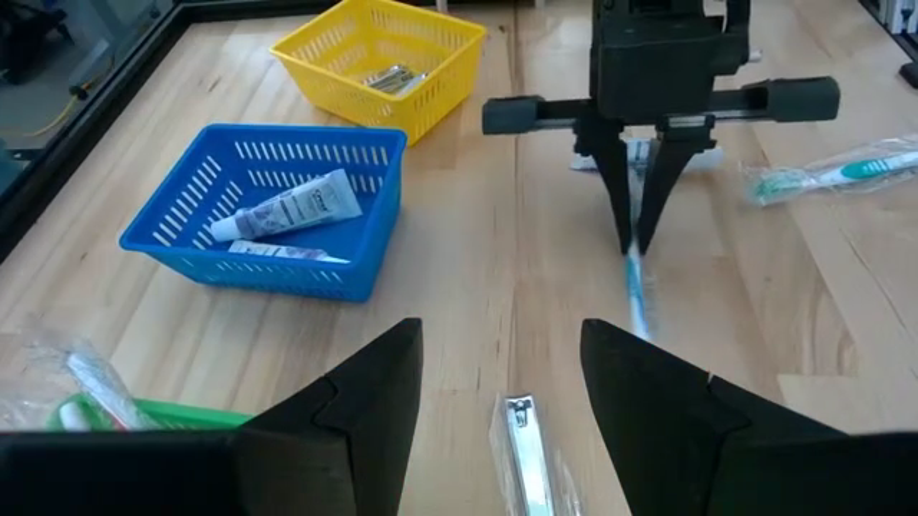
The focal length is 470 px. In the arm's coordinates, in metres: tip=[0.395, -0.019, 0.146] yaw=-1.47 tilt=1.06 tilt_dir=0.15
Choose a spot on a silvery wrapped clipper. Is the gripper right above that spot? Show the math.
Silvery wrapped clipper: pixel (524, 445)
Going straight down, the gripper lands at: (512, 501)
Gap right in the image ≈ 0.007 m
Gap up in the image ≈ 0.023 m
Image right, in the arm's axes = (cos(yaw), sin(yaw)) = (cos(-1.47), sin(-1.47)) = (0.101, -0.995)
Image up, in the arm's axes = (-sin(yaw), cos(yaw)) = (0.995, 0.101)
Move = gap right × image right + gap up × image up = 0.007 × (0.101, -0.995) + 0.023 × (0.995, 0.101) = (0.024, -0.005) m
New position = tip + move = (0.395, -0.019) + (0.024, -0.005) = (0.419, -0.024) m
Length of the move = √(0.024² + (-0.005)²) = 0.025 m
Lined up (within 0.02 m)? 0.025 ≥ 0.02, so no
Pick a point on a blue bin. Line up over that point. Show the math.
Blue bin: pixel (188, 228)
Going straight down, the gripper lands at: (512, 501)
Gap right in the image ≈ -0.205 m
Gap up in the image ≈ 0.163 m
Image right, in the arm's axes = (cos(yaw), sin(yaw)) = (cos(-1.47), sin(-1.47)) = (0.101, -0.995)
Image up, in the arm's axes = (-sin(yaw), cos(yaw)) = (0.995, 0.101)
Move = gap right × image right + gap up × image up = -0.205 × (0.101, -0.995) + 0.163 × (0.995, 0.101) = (0.141, 0.220) m
New position = tip + move = (0.395, -0.019) + (0.141, 0.220) = (0.536, 0.201) m
Length of the move = √(0.141² + 0.220²) = 0.261 m
Lined up before moving (within 0.02 m)? 0.261 ≥ 0.02, so no
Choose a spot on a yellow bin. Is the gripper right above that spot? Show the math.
Yellow bin: pixel (429, 86)
Going straight down, the gripper lands at: (512, 501)
Gap right in the image ≈ -0.042 m
Gap up in the image ≈ 0.271 m
Image right, in the arm's axes = (cos(yaw), sin(yaw)) = (cos(-1.47), sin(-1.47)) = (0.101, -0.995)
Image up, in the arm's axes = (-sin(yaw), cos(yaw)) = (0.995, 0.101)
Move = gap right × image right + gap up × image up = -0.042 × (0.101, -0.995) + 0.271 × (0.995, 0.101) = (0.265, 0.069) m
New position = tip + move = (0.395, -0.019) + (0.265, 0.069) = (0.660, 0.050) m
Length of the move = √(0.265² + 0.069²) = 0.274 m
Lined up (within 0.02 m)? 0.274 ≥ 0.02, so no
